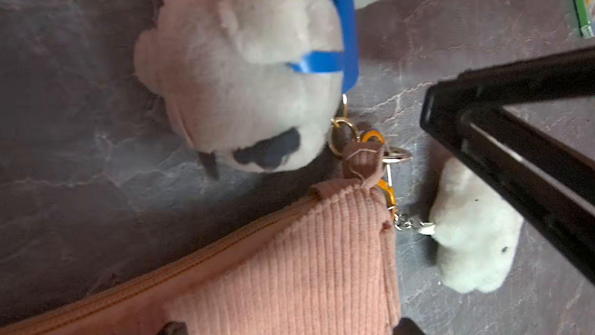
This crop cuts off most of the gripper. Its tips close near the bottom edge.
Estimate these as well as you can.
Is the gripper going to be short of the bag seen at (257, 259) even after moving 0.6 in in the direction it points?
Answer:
yes
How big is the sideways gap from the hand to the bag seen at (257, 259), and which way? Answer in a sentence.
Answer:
Relative to the jaws, the side-to-side position of the bag seen at (257, 259) is 0.012 m left.
